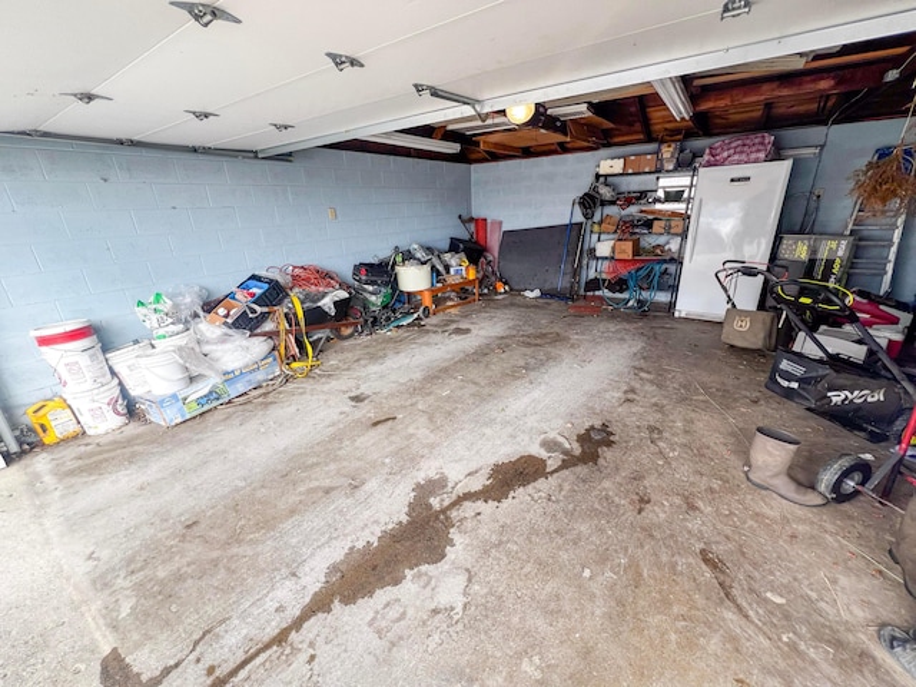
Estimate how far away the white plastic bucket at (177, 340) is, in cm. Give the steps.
Opposite edges: (151, 340), (197, 339)
Physical size ≈ 35.8 cm
Size in pixels = √((197 − 151)² + (340 − 339)²) = 46 px
Focal length ≈ 360 px
Distance = focal length × physical size ÷ size in pixels = 360 × 35.8 ÷ 46 = 280.2 cm
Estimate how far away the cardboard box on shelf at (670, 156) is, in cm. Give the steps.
Opposite edges: (669, 142), (669, 171)
Physical size ≈ 35.3 cm
Size in pixels = 171 − 142 = 29 px
Distance = focal length × physical size ÷ size in pixels = 360 × 35.3 ÷ 29 = 438.2 cm
